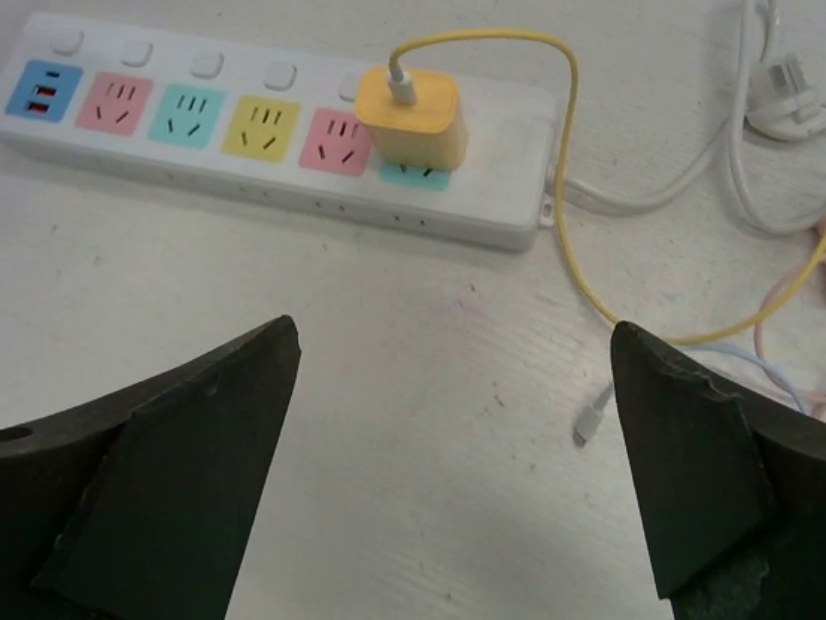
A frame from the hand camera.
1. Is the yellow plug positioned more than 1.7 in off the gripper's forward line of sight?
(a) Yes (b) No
b
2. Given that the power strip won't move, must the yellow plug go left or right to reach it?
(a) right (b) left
b
